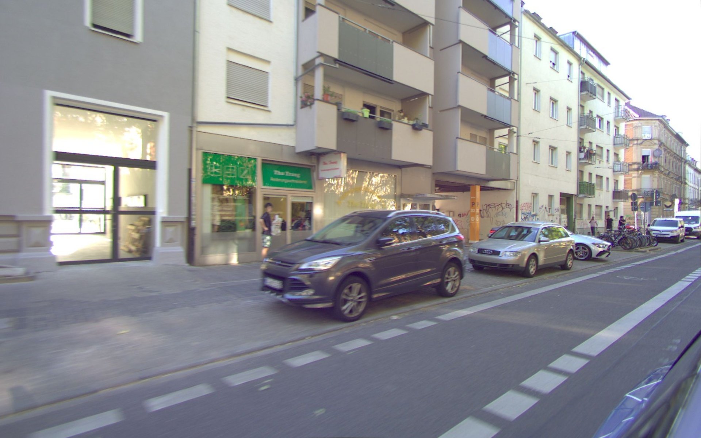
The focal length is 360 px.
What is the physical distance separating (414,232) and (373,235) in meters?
1.07

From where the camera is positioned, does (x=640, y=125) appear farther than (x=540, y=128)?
Yes

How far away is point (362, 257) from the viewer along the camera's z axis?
5.62 metres

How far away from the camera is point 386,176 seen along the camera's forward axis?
15.3 metres

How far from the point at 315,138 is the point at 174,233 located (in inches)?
186

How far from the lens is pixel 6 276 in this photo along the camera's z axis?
22.8 ft

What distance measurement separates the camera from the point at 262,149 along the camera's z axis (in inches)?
450

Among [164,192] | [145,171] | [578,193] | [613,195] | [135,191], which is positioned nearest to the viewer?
[164,192]

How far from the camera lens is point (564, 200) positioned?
1145 inches

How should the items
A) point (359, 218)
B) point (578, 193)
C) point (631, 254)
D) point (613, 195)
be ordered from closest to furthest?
point (359, 218) → point (631, 254) → point (578, 193) → point (613, 195)

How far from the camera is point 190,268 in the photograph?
9.15 metres

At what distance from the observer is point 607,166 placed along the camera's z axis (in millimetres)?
34893

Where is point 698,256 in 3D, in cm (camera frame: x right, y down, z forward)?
(1480, 169, 1518)

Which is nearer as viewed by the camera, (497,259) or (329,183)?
(497,259)

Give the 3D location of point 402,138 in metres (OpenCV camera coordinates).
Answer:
(2.09, -2.71, 13.45)

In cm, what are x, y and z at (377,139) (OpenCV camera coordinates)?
(112, -253, 1266)

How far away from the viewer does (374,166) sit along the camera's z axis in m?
14.6

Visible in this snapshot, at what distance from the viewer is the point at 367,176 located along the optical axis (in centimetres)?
1459

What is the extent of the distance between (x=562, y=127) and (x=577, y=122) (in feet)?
11.2

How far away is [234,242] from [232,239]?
0.42 feet

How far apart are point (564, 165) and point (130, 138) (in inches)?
1107

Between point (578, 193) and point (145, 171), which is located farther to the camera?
point (578, 193)

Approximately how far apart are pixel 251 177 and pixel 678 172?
76471mm
